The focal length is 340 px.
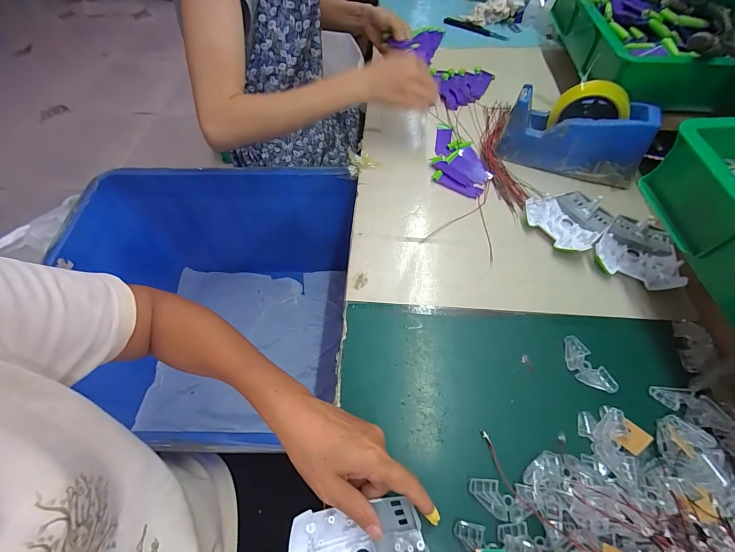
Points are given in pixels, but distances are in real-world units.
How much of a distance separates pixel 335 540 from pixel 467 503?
0.124 meters

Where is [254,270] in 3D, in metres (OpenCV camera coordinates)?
(-0.305, -0.015, 0.904)

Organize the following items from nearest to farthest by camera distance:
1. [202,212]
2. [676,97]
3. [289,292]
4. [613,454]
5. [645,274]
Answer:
[613,454]
[645,274]
[676,97]
[202,212]
[289,292]

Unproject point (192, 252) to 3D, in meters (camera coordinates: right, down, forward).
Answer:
(-0.444, -0.059, 0.850)

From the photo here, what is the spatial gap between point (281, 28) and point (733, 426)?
0.782m

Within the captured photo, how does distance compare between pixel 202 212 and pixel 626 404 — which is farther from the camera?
pixel 202 212

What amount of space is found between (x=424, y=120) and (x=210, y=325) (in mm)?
502

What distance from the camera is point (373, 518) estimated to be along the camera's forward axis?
0.282m

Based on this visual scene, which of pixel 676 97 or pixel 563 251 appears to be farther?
pixel 676 97

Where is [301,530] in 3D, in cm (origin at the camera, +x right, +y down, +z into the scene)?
(-5.7, 21.7, 28.7)

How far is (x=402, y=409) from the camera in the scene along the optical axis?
14.25 inches

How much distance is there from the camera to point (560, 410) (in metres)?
0.354

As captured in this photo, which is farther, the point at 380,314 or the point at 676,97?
the point at 676,97

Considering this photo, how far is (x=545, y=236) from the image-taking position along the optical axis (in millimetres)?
474

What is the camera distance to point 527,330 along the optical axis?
407 mm

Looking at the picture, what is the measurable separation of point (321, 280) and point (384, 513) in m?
0.639

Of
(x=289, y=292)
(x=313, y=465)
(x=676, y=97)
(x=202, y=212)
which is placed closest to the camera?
(x=313, y=465)

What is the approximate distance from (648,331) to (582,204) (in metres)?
0.197

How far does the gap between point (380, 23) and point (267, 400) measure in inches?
27.23

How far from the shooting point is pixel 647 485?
1.025ft

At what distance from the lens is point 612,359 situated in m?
0.380

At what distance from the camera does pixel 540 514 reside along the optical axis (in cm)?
30.1

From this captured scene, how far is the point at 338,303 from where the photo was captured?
85.4 centimetres
